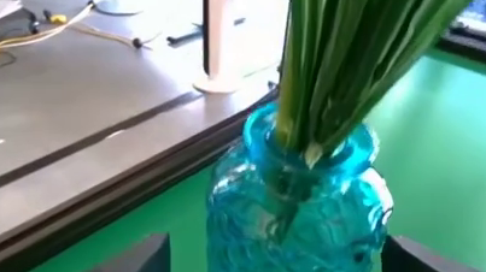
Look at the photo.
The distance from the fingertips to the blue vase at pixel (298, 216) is 0.017 m.
